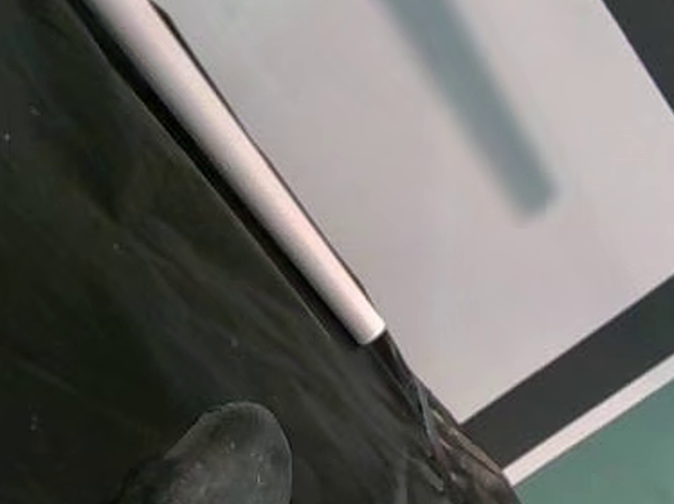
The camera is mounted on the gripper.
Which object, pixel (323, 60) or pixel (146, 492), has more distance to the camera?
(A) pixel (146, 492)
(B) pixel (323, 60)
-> B
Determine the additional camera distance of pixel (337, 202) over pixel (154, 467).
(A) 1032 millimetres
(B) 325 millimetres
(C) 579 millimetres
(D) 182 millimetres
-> C
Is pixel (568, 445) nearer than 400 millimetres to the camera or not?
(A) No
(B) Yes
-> A
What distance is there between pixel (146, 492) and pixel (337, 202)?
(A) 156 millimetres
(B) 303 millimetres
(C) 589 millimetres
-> C
